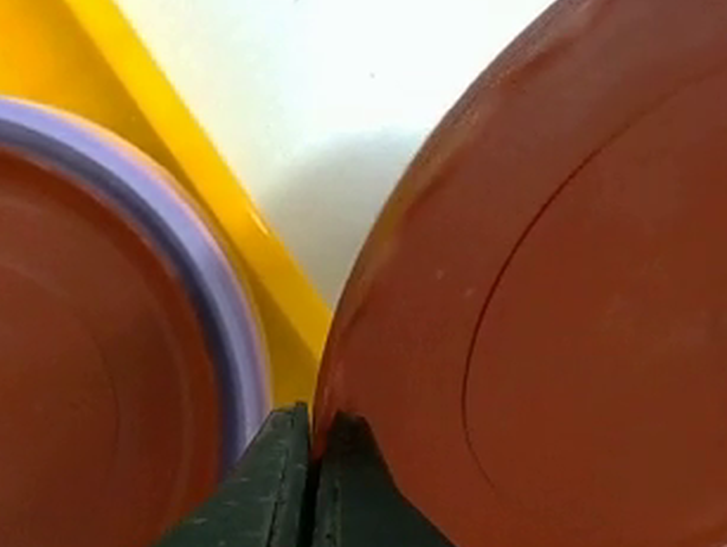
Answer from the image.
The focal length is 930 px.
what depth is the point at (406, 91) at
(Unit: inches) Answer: Depth: 13.7 inches.
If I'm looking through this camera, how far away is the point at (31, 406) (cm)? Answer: 28.9 centimeters from the camera.
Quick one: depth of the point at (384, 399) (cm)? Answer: It's about 14.8 centimeters away.
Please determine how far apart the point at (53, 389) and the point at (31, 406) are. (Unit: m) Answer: I get 0.009 meters.
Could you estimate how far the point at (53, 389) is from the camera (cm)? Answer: Roughly 28.9 centimeters.
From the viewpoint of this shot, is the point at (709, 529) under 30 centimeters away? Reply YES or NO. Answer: YES
